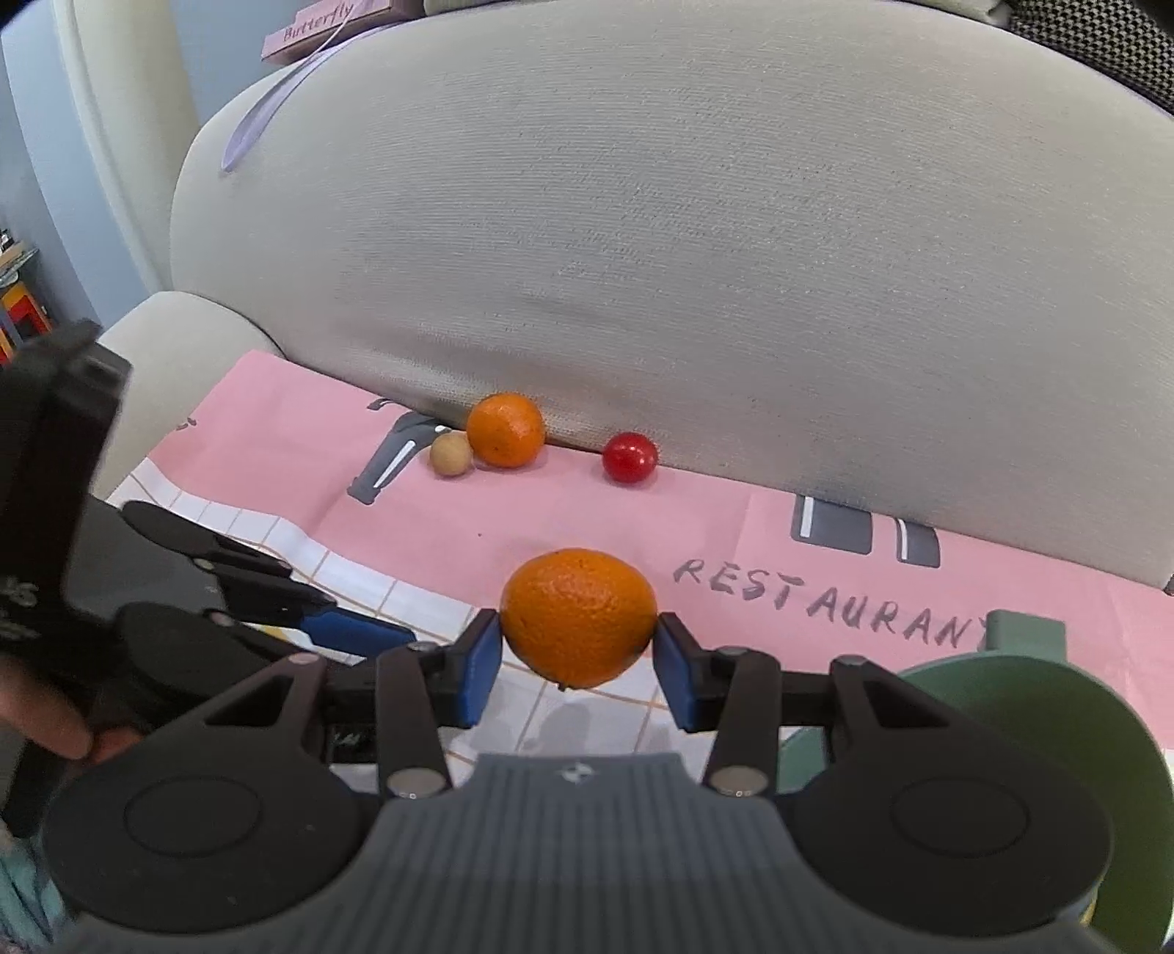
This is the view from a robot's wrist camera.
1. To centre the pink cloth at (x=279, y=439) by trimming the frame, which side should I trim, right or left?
Right.
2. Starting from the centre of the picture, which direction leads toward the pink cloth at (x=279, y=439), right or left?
Left.
